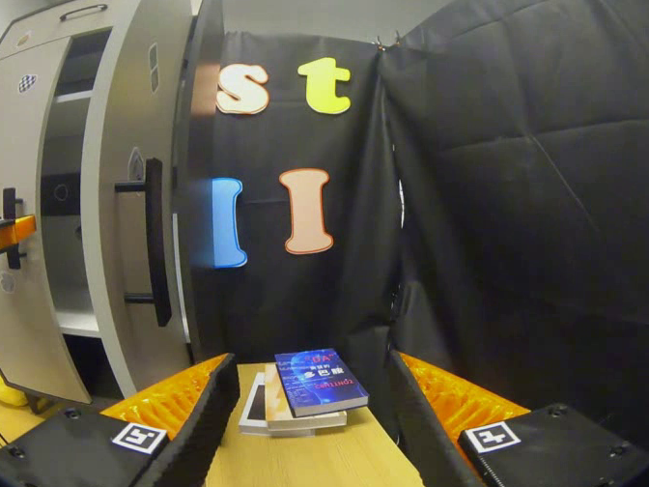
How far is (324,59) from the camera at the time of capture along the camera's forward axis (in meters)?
1.07

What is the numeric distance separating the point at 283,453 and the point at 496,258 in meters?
0.72

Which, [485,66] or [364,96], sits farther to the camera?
[364,96]

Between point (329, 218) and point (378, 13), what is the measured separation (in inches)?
45.85

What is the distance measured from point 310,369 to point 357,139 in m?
0.91

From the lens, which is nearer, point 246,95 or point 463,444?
point 463,444

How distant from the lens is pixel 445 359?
0.93m

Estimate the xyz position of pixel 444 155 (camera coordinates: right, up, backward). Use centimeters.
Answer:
(36.4, 29.6, -84.8)

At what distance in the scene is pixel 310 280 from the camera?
1.10 metres

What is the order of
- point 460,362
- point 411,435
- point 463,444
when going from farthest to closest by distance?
point 460,362 > point 411,435 > point 463,444

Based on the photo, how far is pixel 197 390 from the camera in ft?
0.36

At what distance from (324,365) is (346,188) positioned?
2.318ft

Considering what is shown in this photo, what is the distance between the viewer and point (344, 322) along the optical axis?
1.14 meters

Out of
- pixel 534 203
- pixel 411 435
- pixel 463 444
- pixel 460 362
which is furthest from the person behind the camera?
pixel 460 362

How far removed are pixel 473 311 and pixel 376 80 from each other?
105.4 cm

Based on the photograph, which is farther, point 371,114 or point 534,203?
point 371,114

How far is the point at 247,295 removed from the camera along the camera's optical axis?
3.405 feet

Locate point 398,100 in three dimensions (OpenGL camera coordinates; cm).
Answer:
(28.3, 60.3, -103.1)

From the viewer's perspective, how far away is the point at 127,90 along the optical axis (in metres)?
0.20

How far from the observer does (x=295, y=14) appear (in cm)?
101.8

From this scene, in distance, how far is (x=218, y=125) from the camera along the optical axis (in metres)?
0.98

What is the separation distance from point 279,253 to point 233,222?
20.7cm

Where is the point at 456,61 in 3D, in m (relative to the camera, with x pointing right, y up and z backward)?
(0.404, 0.611, -0.719)
